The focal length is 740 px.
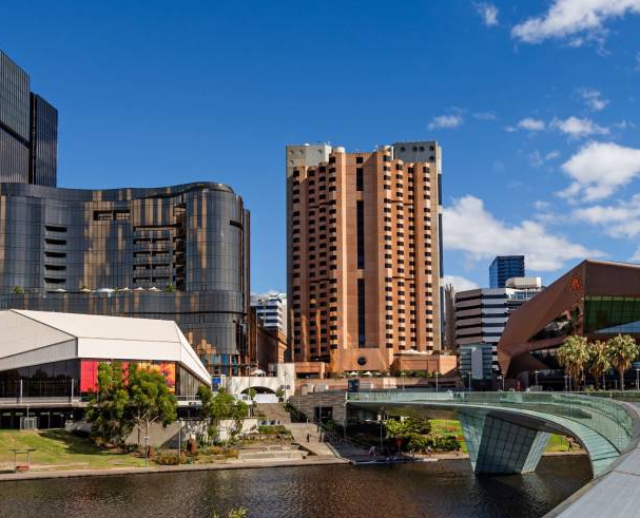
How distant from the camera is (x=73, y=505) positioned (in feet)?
185

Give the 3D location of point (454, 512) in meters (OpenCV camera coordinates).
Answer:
(10.23, 19.39, 56.31)

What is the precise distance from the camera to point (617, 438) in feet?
71.7

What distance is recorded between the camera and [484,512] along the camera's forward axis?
56554 millimetres

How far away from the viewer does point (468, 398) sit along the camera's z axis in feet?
230

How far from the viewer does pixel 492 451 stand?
250 feet

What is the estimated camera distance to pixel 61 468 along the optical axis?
76.3 meters

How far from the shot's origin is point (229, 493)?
211 ft

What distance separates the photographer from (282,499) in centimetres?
6095

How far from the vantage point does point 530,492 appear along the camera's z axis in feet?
217
